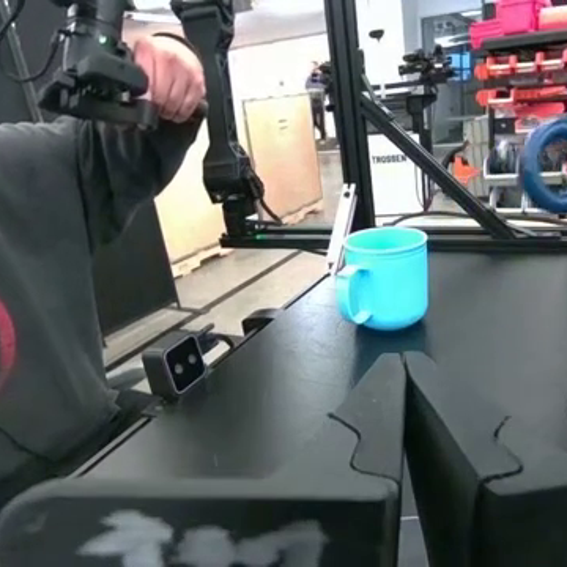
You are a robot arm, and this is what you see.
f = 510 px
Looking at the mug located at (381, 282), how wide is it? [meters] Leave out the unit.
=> 0.096
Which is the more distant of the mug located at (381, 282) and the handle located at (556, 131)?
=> mug
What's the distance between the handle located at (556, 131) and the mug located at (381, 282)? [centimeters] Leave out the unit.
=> 20.9
